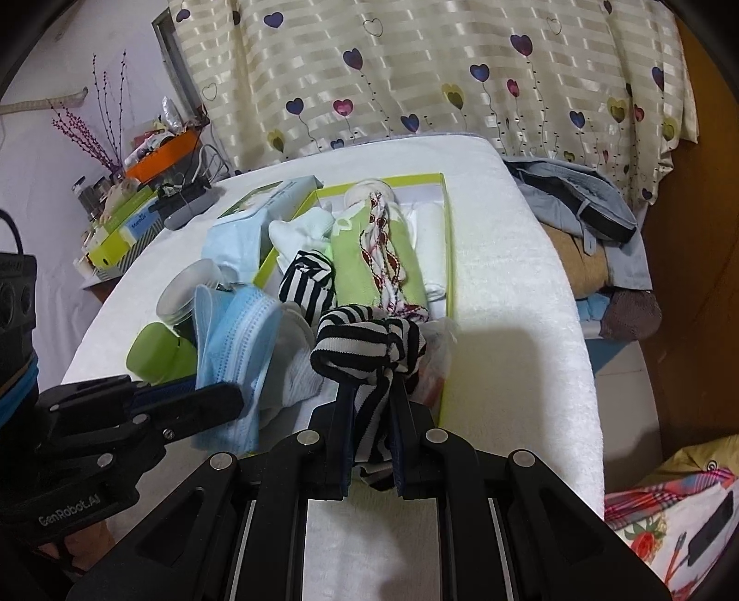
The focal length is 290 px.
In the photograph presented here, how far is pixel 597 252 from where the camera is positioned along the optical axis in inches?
16.34

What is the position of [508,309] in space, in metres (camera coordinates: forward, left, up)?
(0.180, -0.097, 0.001)

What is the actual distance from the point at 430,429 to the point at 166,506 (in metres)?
0.080

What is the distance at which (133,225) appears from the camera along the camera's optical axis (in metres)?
0.522

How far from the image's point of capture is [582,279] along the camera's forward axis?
1.411ft

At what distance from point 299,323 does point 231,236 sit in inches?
5.88

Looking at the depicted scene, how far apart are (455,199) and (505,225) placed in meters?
0.073

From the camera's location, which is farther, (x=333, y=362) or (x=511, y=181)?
(x=511, y=181)

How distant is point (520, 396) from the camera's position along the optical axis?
0.460 ft

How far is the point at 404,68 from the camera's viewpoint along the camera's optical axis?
0.476m

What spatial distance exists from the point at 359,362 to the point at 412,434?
3.1 centimetres

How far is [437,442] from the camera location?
0.242 ft

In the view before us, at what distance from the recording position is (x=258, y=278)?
0.227m

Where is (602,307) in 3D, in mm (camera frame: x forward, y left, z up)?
(466, -513, 5)

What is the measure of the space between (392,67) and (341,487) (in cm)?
72.5

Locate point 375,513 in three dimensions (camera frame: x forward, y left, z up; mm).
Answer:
(120, -4, -106)

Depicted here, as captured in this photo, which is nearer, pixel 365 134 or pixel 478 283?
pixel 478 283

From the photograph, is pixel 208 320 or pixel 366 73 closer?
pixel 208 320

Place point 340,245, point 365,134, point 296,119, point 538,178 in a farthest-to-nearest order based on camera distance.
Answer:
point 365,134, point 296,119, point 538,178, point 340,245

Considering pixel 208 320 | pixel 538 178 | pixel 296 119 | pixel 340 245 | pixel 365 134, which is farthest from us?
pixel 365 134

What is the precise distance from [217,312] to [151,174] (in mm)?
940

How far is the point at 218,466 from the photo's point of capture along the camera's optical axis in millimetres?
61

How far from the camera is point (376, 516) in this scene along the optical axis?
0.390 feet
